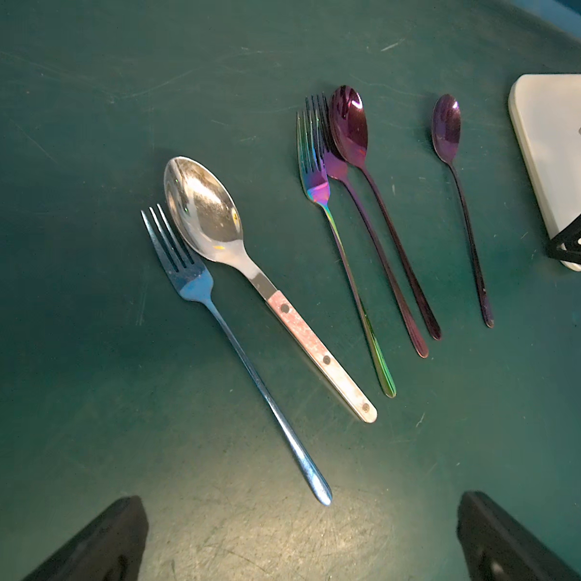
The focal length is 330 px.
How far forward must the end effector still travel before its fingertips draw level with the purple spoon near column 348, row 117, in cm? 24.3 centimeters more.
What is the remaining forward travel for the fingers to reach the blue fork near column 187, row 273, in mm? 138 millimeters or so.
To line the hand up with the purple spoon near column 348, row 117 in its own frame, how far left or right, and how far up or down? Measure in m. Move the gripper 0.038 meters to the right and 0.099 meters up.
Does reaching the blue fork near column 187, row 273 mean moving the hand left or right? Left, no doubt.
